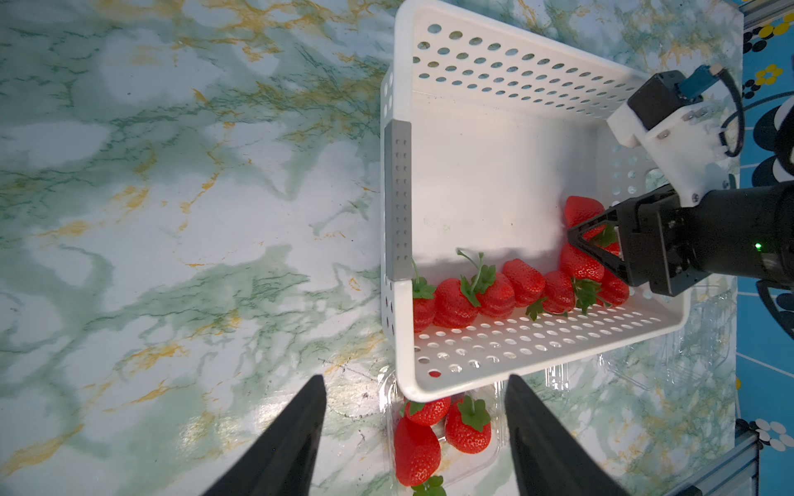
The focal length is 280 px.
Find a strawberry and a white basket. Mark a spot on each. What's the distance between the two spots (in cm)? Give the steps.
Strawberry: at (417, 448), depth ≈ 22.1 cm
White basket: at (486, 156), depth ≈ 26.9 cm
Gap in the image plane ≈ 24.0 cm
Depth gap = 26.9 − 22.1 = 4.8 cm
Distance = √(gap in the image plane² + depth gap²) = √(24.0² + 4.8²) = 24.5 cm
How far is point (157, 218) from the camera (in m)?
0.17
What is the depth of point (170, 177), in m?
0.17
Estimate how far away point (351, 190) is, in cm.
22.0
